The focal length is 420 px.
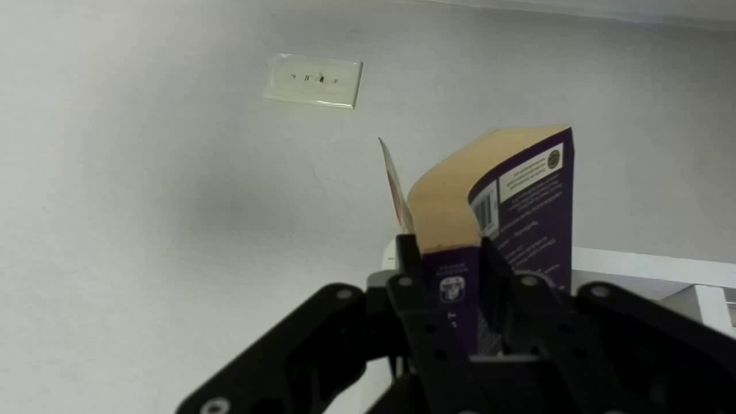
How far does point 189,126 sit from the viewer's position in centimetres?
58.3

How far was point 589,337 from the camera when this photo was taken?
0.095 m

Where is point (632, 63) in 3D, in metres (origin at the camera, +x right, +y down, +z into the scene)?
(0.378, -0.212, 0.610)

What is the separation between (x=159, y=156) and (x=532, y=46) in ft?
1.816

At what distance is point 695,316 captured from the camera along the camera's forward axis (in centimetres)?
28.8

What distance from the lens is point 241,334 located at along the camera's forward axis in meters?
0.480

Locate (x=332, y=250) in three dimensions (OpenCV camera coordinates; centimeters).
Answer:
(-4.7, 5.0, 51.4)

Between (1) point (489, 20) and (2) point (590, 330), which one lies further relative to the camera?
(1) point (489, 20)

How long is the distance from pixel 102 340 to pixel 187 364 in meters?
0.105

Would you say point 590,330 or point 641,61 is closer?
point 590,330

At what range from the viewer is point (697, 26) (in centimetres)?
63.4

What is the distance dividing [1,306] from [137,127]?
0.878ft

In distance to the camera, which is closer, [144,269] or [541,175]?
[541,175]

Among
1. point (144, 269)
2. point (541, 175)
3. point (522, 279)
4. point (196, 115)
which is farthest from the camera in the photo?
point (196, 115)

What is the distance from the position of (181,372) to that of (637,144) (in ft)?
2.066

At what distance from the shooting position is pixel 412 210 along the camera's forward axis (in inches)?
6.37

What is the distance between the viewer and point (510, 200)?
18.8 centimetres

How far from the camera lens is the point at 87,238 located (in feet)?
1.726

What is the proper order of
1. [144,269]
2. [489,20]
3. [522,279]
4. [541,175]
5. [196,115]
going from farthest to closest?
1. [489,20]
2. [196,115]
3. [144,269]
4. [541,175]
5. [522,279]

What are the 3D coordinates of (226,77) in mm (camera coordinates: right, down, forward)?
(-209, -191, 612)

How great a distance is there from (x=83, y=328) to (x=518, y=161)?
1.712ft

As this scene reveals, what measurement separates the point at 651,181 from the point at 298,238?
0.453m

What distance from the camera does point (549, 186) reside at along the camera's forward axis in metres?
0.198
